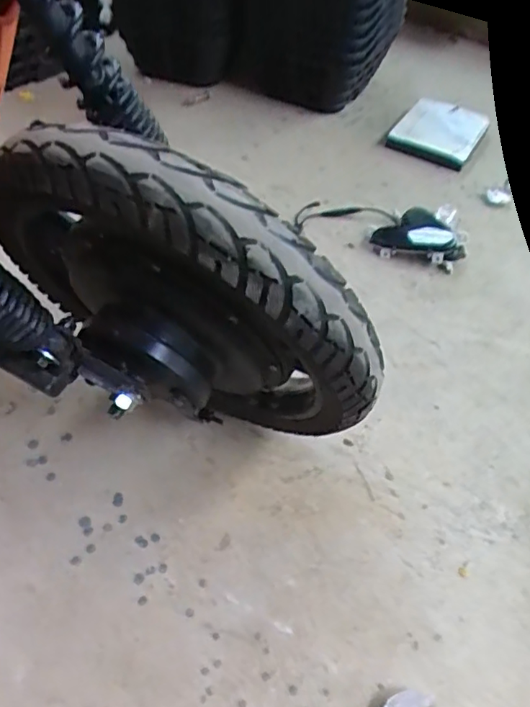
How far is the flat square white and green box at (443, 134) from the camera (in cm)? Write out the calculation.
Edge pixels: (399, 119), (477, 145)
Real span ≈ 16.2 cm
Apparent span = √((477 − 399)² + (145 − 119)²) = 82 px
Focal length ≈ 550 px
Distance = focal length × real span / apparent span = 550 × 16.2 / 82 = 108.7 cm
